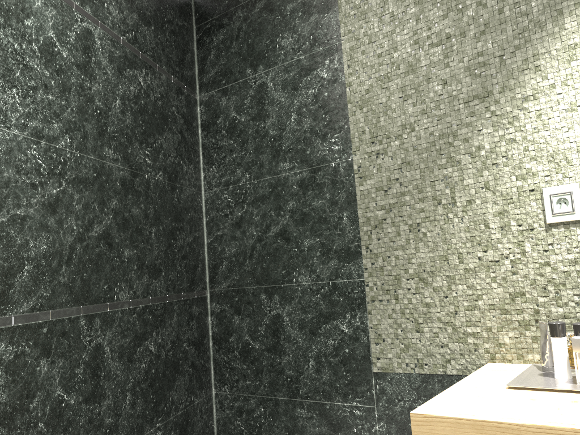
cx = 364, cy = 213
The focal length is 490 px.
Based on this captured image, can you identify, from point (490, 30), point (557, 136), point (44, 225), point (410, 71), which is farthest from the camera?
point (410, 71)

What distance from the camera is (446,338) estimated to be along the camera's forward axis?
6.47 feet

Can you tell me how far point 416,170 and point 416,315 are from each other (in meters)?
0.60

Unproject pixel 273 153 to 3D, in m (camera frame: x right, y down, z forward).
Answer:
(-0.46, -0.31, 2.53)

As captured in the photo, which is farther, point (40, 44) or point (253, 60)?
point (253, 60)

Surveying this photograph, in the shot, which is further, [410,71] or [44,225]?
[410,71]

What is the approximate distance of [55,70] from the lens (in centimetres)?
171

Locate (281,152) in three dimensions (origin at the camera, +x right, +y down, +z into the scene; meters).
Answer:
(-0.42, -0.31, 2.50)

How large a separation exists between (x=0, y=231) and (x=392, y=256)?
1.37m

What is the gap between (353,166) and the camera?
2.25m

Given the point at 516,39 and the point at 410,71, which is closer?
the point at 516,39

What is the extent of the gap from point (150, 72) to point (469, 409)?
2045mm

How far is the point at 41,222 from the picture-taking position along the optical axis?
158 centimetres

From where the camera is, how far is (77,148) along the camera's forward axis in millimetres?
1787

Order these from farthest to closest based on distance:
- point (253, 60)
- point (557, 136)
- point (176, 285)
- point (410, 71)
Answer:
1. point (253, 60)
2. point (176, 285)
3. point (410, 71)
4. point (557, 136)

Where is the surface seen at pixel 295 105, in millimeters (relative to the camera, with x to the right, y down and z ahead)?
(-342, -541, 2463)

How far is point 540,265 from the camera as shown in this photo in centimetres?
179

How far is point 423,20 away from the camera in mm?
2094

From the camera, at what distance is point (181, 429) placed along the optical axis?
2322 mm

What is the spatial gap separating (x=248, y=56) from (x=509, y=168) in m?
1.56

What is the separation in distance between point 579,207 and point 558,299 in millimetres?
333

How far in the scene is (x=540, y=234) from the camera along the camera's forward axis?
1796 millimetres

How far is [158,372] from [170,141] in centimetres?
111
